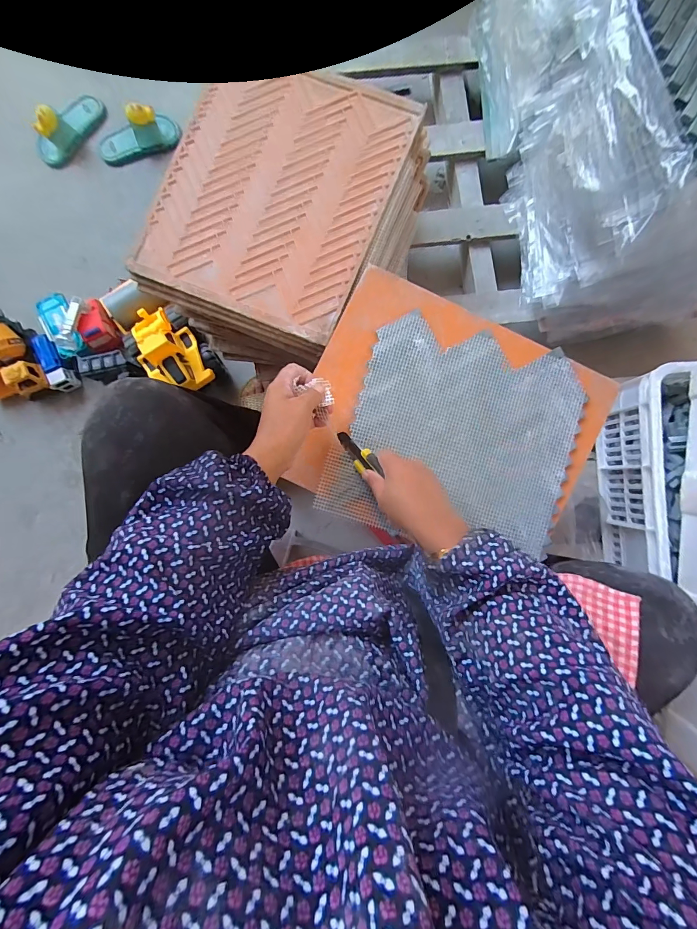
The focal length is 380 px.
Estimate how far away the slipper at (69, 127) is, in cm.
72.0
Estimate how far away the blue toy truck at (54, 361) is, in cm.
70.4
